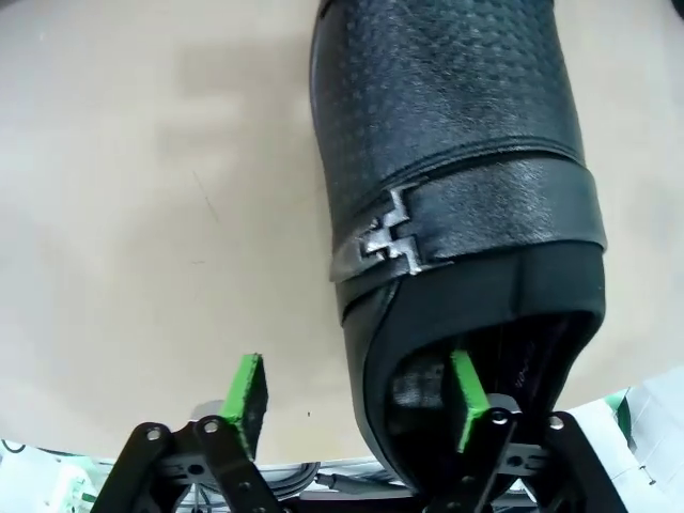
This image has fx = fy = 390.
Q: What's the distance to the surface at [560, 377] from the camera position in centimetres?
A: ~10.8 cm.
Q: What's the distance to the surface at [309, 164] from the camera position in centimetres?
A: ~15.8 cm.
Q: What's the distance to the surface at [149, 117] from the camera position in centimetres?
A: ~14.2 cm.
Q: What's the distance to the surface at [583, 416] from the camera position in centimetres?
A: ~42.9 cm.
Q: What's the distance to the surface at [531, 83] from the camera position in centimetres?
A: ~9.0 cm.
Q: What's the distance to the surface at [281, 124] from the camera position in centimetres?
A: ~15.0 cm.
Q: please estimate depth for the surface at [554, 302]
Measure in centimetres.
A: ~8.5 cm.
